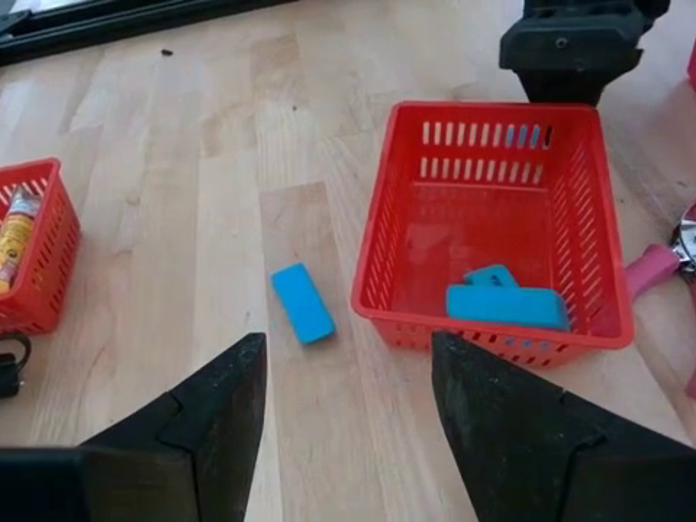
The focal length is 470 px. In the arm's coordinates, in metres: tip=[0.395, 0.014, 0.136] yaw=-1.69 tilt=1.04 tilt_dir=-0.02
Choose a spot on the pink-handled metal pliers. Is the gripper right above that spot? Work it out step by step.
Pink-handled metal pliers: at (693, 255)
Going straight down, the gripper lands at: (376, 497)
Offset right in the picture ~ 0.178 m
Offset up in the picture ~ 0.105 m
Picture right, in the arm's axes = (cos(yaw), sin(yaw)) = (cos(-1.69), sin(-1.69)) = (-0.119, -0.993)
Picture up, in the arm's axes = (-sin(yaw), cos(yaw)) = (0.993, -0.119)
Move = offset right * picture right + offset up * picture up = 0.178 * (-0.119, -0.993) + 0.105 * (0.993, -0.119) = (0.083, -0.189) m
Goal = tip + move = (0.395, 0.014) + (0.083, -0.189) = (0.478, -0.175) m
Length of the move = sqrt(0.083**2 + (-0.189)**2) = 0.206 m
Lined up (within 0.02 m)? 0.206 >= 0.02, so no
